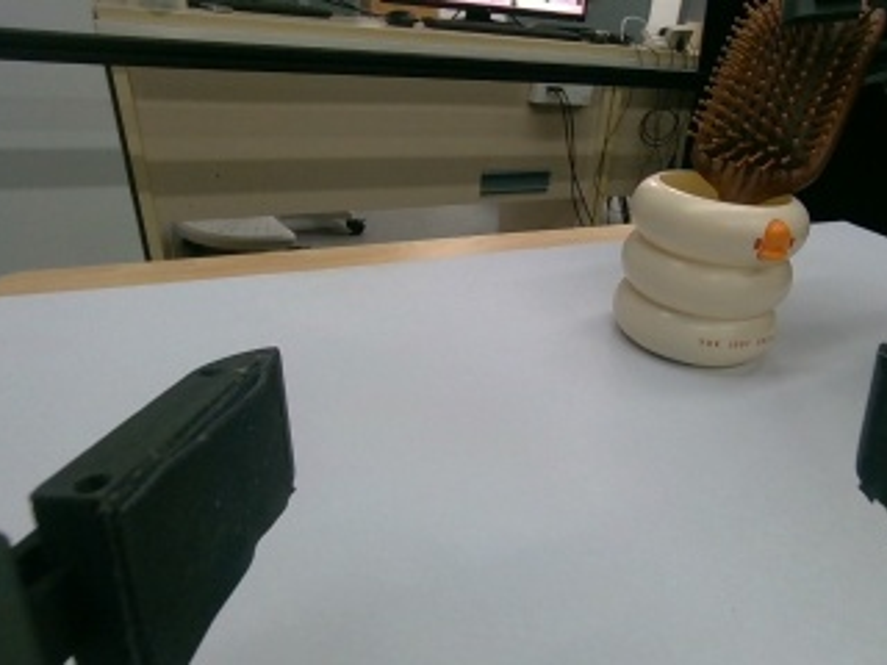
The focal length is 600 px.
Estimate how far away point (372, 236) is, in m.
2.186
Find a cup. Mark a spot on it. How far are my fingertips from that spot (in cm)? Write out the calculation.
Where the fingertips would meet: pixel (562, 372), depth: about 11.4 cm
Cup: pixel (705, 272), depth: about 33.3 cm
Forward = object depth - fingertip depth = 33.3 - 11.4 = 21.9 cm
Right of the fingertips: about 9.8 cm
Down from the fingertips: about -4.1 cm
Total distance = sqrt(forward^2 + right^2 + down^2) = sqrt(21.9^2 + 9.8^2 + (-4.1)^2) = 24.3 cm
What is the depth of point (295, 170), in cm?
139.0
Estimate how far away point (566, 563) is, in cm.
22.3
